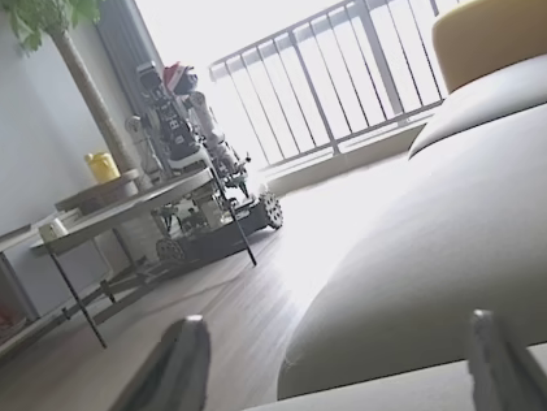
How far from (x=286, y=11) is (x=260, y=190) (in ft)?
4.491

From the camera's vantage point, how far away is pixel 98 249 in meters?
3.283

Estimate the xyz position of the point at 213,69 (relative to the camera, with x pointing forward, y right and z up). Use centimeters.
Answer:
(445.1, -38.9, 89.4)

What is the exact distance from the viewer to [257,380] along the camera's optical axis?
1636 millimetres

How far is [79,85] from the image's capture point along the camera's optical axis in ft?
12.333

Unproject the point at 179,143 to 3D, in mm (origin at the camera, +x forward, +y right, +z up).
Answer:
(3231, -450, 294)

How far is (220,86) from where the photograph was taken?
447.1cm

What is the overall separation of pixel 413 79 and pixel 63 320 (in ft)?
8.130

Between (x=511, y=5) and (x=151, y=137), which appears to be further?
(x=151, y=137)

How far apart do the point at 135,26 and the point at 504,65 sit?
2487mm

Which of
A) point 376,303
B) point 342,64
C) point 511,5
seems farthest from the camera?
point 342,64

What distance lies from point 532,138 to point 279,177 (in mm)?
3114

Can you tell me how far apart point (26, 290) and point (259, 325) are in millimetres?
1218

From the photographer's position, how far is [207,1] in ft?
14.346

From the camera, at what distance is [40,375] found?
2.538 m

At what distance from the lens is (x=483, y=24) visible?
108.53 inches

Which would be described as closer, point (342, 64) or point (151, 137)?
point (151, 137)

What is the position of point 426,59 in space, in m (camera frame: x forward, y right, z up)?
(3.964, 0.938, 0.886)

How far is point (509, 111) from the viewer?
173.1cm

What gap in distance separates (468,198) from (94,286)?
2.511m

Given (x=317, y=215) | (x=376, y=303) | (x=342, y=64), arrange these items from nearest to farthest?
(x=376, y=303) < (x=317, y=215) < (x=342, y=64)

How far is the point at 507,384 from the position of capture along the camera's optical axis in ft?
0.278

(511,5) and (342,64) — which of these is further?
(342,64)
